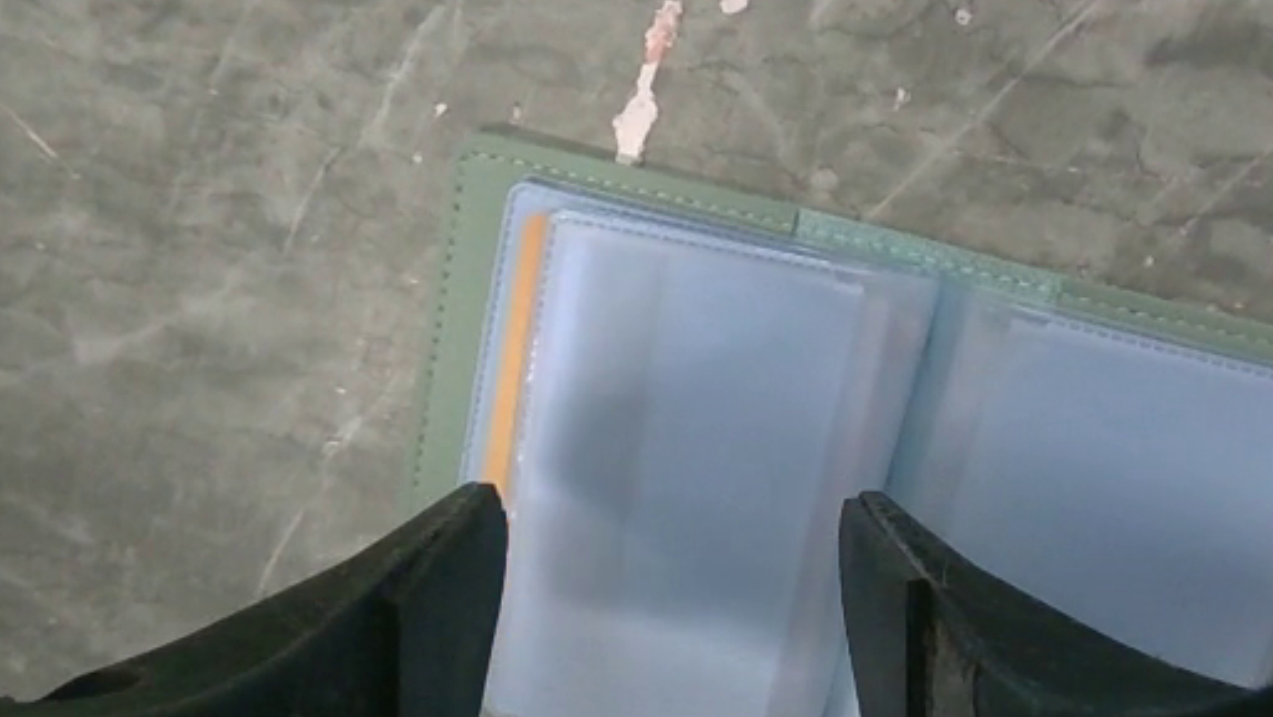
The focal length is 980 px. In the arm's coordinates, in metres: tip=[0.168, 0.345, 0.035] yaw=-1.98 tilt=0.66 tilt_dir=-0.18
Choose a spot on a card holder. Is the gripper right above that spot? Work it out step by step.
Card holder: at (676, 363)
Going straight down, the gripper lands at: (714, 457)
Offset right in the picture ≈ -0.007 m
Offset up in the picture ≈ 0.016 m
Picture right, in the arm's axes = (cos(yaw), sin(yaw)) = (cos(-1.98), sin(-1.98)) = (-0.398, -0.917)
Picture up, in the arm's axes = (-sin(yaw), cos(yaw)) = (0.917, -0.398)
Move = offset right × picture right + offset up × picture up = -0.007 × (-0.398, -0.917) + 0.016 × (0.917, -0.398) = (0.017, 0.000) m
New position = tip + move = (0.168, 0.345) + (0.017, 0.000) = (0.185, 0.345) m
Length of the move = √(0.017² + 0.000²) = 0.017 m
Lined up (within 0.02 m)? 0.017 < 0.02, so yes
